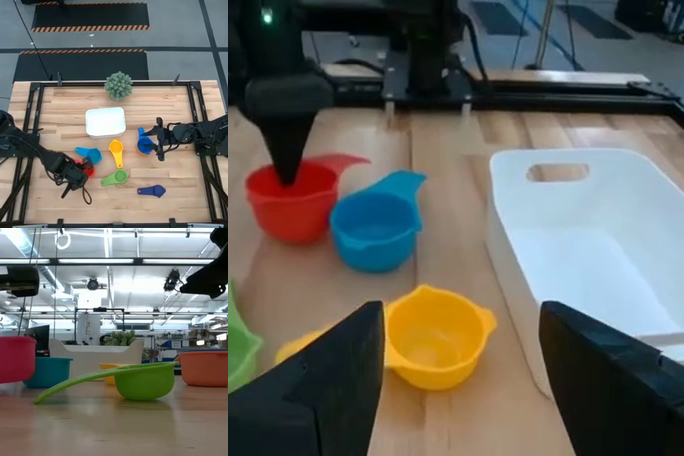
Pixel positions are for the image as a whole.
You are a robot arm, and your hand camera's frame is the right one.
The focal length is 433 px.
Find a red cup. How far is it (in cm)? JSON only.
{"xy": [292, 200], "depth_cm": 35.5}
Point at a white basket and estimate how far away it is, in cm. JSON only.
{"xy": [631, 254], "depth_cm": 38.9}
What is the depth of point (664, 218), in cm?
34.8
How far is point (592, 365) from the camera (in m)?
0.080
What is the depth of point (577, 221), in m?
0.421
